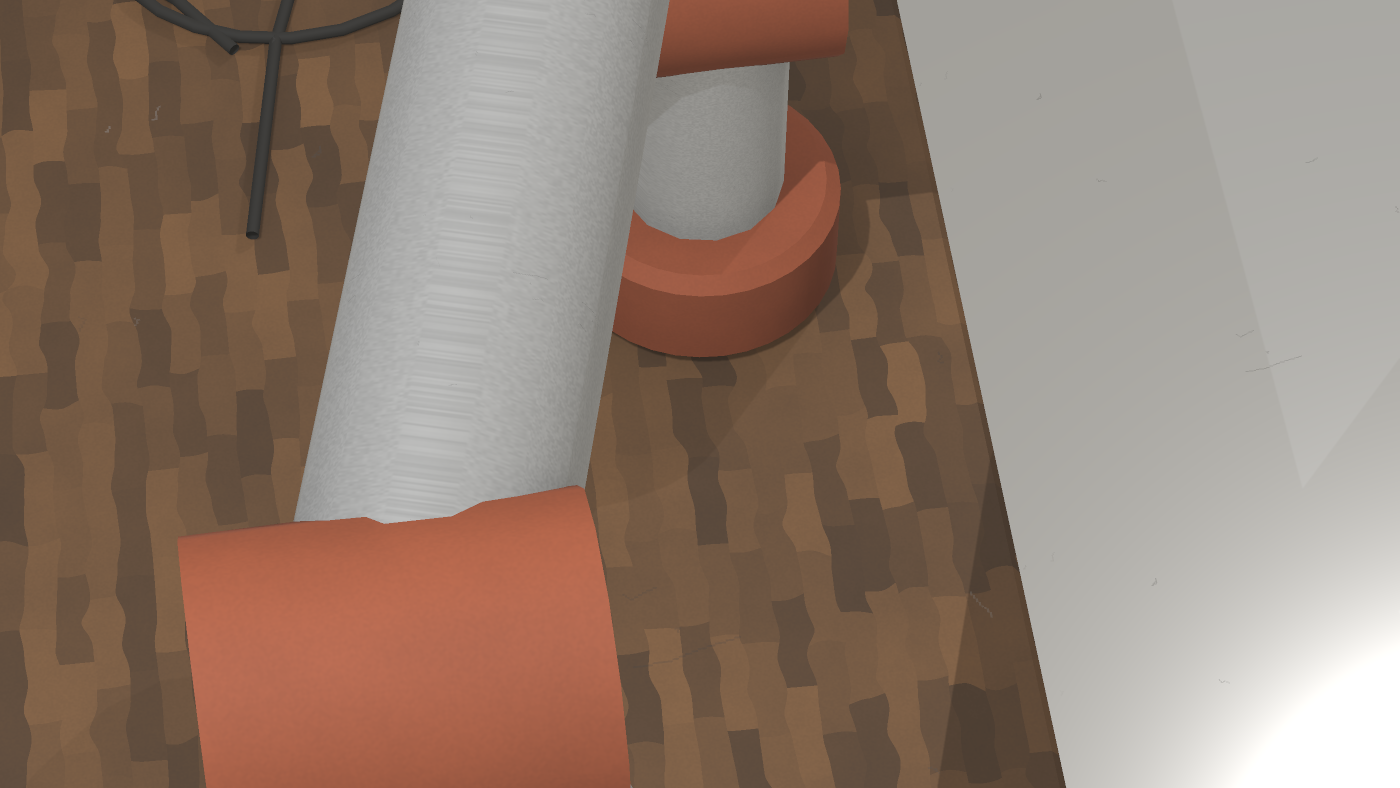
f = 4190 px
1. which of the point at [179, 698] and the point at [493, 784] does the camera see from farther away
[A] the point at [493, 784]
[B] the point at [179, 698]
B
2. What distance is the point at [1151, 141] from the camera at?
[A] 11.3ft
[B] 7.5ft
B
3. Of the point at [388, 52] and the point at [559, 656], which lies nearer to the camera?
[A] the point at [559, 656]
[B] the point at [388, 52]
A
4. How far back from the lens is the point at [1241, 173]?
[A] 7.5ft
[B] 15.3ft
A
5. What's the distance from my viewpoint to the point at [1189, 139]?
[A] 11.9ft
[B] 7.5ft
B
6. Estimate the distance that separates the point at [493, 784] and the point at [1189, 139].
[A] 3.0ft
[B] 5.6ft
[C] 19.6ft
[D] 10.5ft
B
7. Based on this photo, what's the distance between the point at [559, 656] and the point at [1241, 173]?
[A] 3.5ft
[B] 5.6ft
B
